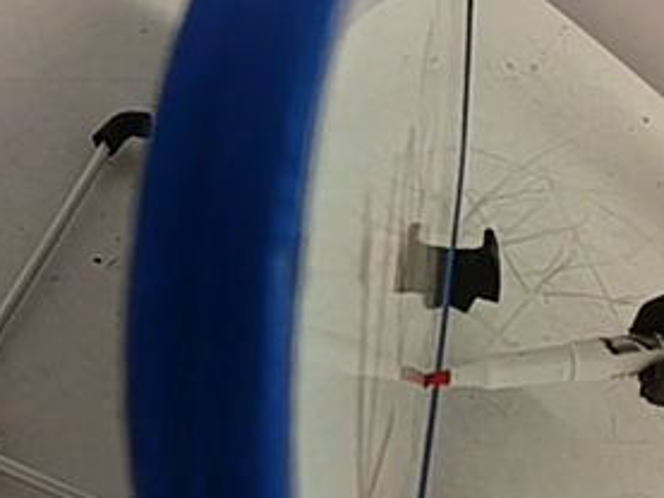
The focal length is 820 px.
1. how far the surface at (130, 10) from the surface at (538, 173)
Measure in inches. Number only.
9.4
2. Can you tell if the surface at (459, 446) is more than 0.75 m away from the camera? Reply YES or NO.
NO
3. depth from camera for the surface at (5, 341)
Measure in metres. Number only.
0.243
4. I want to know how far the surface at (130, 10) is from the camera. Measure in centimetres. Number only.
38.0
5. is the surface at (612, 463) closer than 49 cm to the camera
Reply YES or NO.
YES
